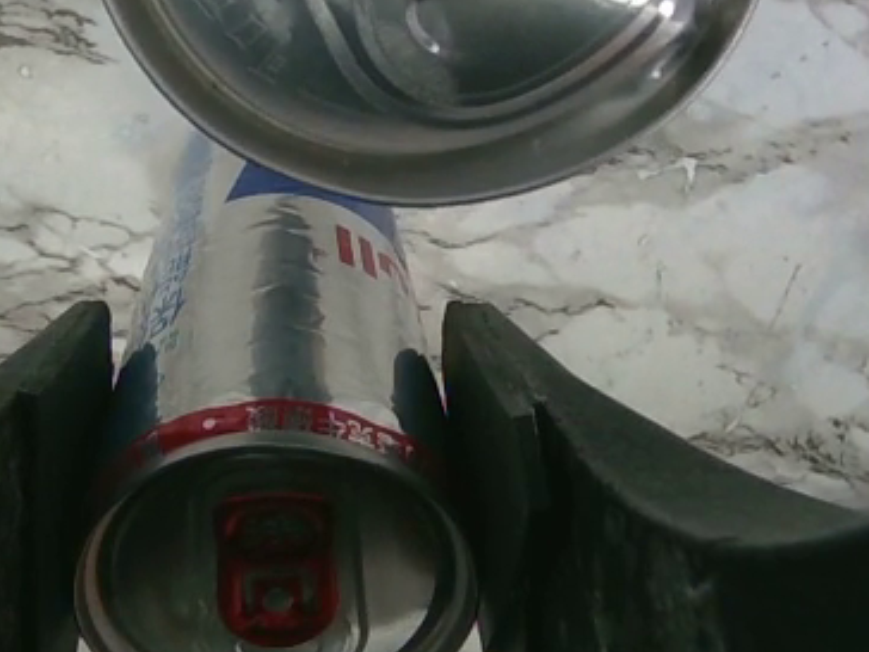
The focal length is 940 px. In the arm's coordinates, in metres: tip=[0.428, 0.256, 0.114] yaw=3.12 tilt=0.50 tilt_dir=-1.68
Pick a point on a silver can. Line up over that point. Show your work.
Silver can: at (278, 583)
Where the gripper would land: (283, 315)
Gap right in the picture ~ -0.002 m
Gap up in the picture ~ -0.009 m
Picture right, in the arm's axes = (cos(yaw), sin(yaw)) = (cos(3.12), sin(3.12)) = (-1.000, 0.022)
Picture up, in the arm's axes = (-sin(yaw), cos(yaw)) = (-0.022, -1.000)
Move = gap right * picture right + gap up * picture up = -0.002 * (-1.000, 0.022) + (-0.009) * (-0.022, -1.000) = (0.002, 0.009) m
Target = tip + move = (0.428, 0.256) + (0.002, 0.009) = (0.430, 0.265) m
Length of the move = sqrt(0.002**2 + 0.009**2) = 0.009 m
Lined up before moving (within 0.02 m)? 0.009 < 0.02, so yes
